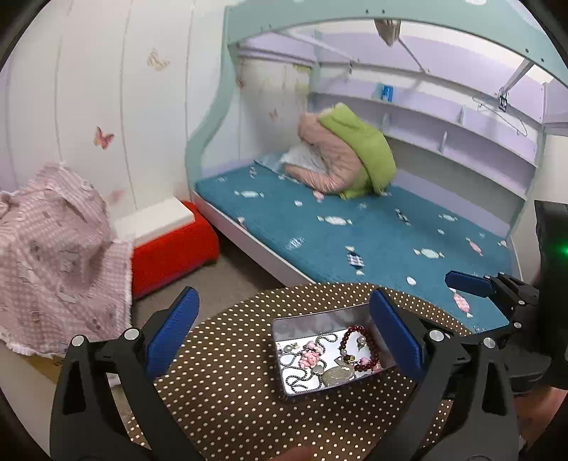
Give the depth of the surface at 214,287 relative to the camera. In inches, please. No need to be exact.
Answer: ~47 inches
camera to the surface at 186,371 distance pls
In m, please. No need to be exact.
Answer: ~0.22 meters
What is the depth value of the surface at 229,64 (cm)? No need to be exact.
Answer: ~107 centimeters
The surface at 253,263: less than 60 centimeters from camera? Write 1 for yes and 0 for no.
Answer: 0
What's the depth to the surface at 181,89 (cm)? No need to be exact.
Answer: ~98 centimeters
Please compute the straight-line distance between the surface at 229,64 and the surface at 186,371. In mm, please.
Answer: ~1514 millimeters
